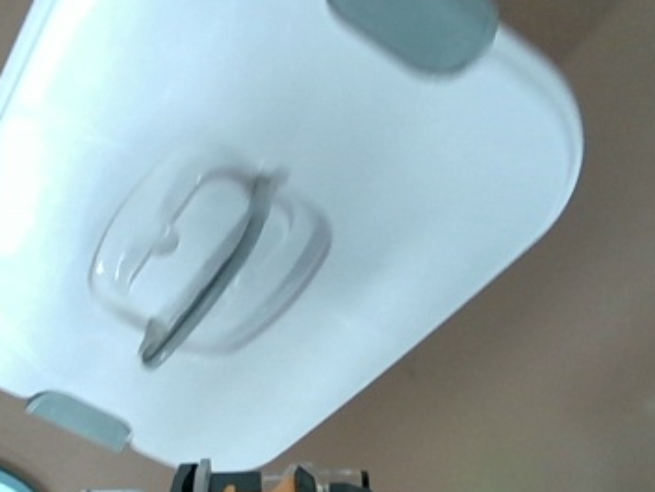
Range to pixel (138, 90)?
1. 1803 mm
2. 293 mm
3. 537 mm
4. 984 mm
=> 2
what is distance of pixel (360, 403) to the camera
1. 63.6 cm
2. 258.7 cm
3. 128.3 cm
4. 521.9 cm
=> 1
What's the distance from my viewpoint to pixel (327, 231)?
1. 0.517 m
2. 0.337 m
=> 2
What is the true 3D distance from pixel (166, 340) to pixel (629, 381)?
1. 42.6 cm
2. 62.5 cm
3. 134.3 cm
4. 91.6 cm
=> 1
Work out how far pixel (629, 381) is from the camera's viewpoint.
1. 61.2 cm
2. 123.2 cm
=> 1
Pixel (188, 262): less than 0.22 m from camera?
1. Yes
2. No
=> 2
